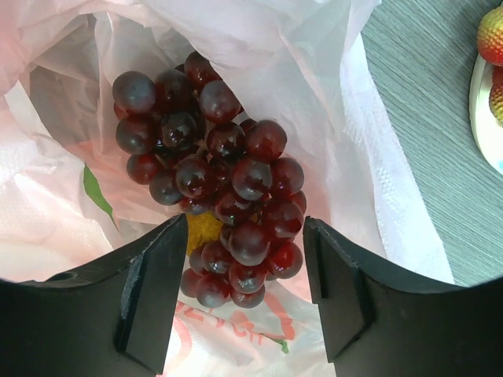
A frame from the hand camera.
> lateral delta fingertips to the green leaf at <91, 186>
left 2.6 inches
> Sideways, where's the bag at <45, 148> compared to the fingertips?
left 2.8 inches
